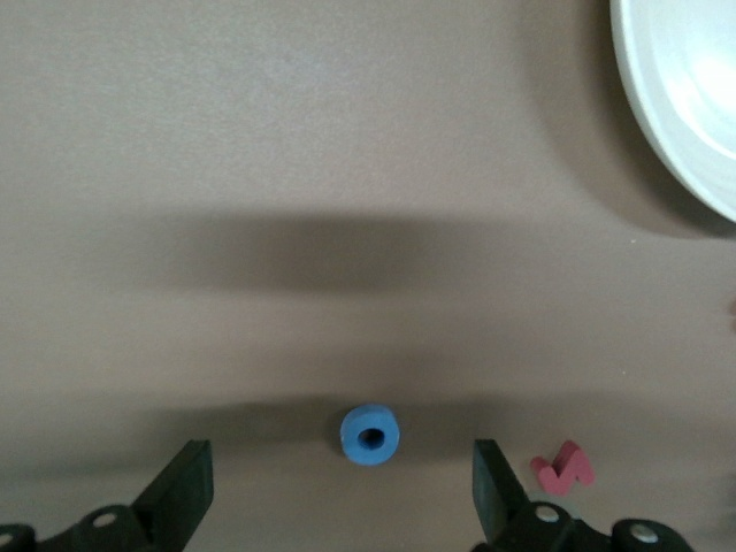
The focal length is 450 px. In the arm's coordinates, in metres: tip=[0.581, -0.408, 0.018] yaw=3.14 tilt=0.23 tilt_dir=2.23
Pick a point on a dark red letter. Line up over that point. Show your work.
Dark red letter: at (562, 469)
Going straight down, the gripper lands at: (338, 411)
Offset right in the image ≈ 0.103 m
Offset up in the image ≈ -0.039 m
Image right, in the arm's axes = (cos(yaw), sin(yaw)) = (cos(3.14), sin(3.14)) = (-1.000, 0.002)
Image up, in the arm's axes = (-sin(yaw), cos(yaw)) = (-0.002, -1.000)
Move = offset right × image right + offset up × image up = 0.103 × (-1.000, 0.002) + (-0.039) × (-0.002, -1.000) = (-0.103, 0.039) m
Goal = tip + move = (0.581, -0.408) + (-0.103, 0.039) = (0.478, -0.369) m
Length of the move = √((-0.103)² + 0.039²) = 0.110 m
Lined up already (within 0.02 m)? 0.110 ≥ 0.02, so no
